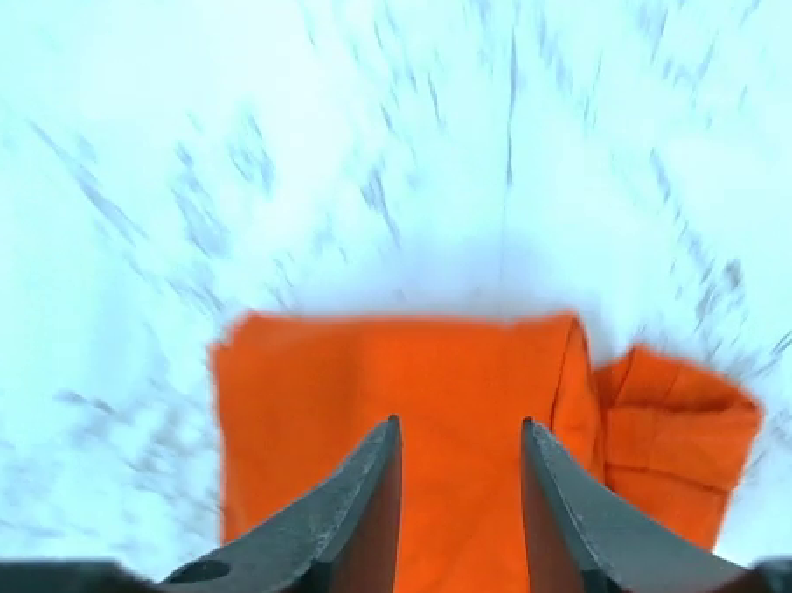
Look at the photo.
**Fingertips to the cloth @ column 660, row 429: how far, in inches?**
Around 6.8 inches.

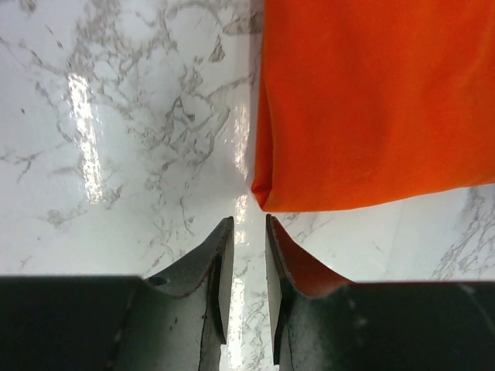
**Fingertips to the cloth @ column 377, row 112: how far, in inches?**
Around 3.2 inches.

